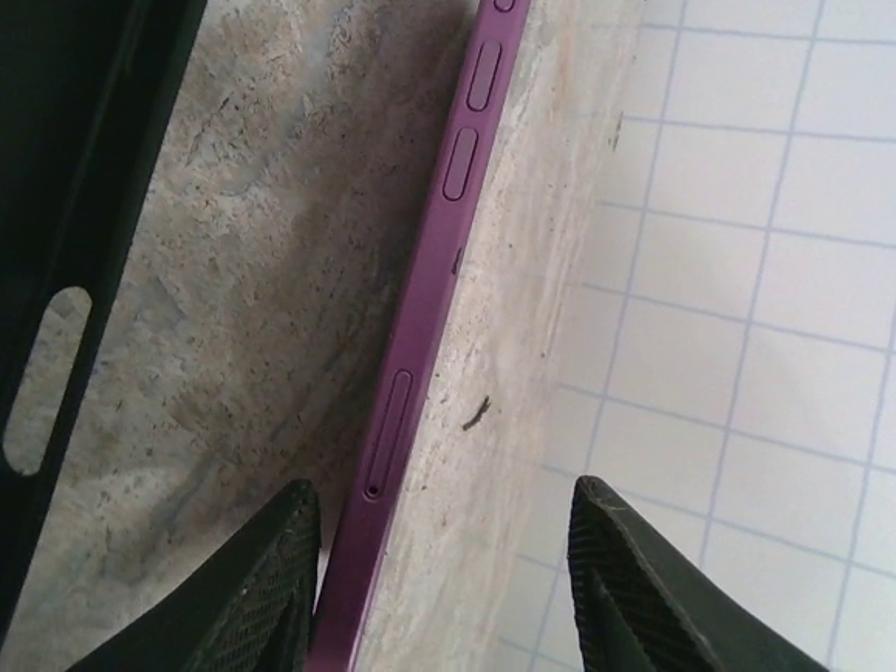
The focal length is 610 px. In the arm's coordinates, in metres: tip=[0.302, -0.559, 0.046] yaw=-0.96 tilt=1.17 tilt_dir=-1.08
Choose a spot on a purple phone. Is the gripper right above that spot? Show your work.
Purple phone: at (489, 61)
Where the gripper would land: (385, 491)
Error right in the picture ≈ 0.053 m
Error up in the picture ≈ 0.056 m
Picture right, in the arm's axes = (cos(yaw), sin(yaw)) = (cos(-0.96), sin(-0.96)) = (0.574, -0.819)
Picture up, in the arm's axes = (-sin(yaw), cos(yaw)) = (0.819, 0.574)
Move = error right × picture right + error up × picture up = 0.053 × (0.574, -0.819) + 0.056 × (0.819, 0.574) = (0.076, -0.011) m
New position = tip + move = (0.302, -0.559) + (0.076, -0.011) = (0.378, -0.570) m
Distance to move = √(0.076² + (-0.011)²) = 0.077 m
Lined up (within 0.02 m)? 0.077 ≥ 0.02, so no
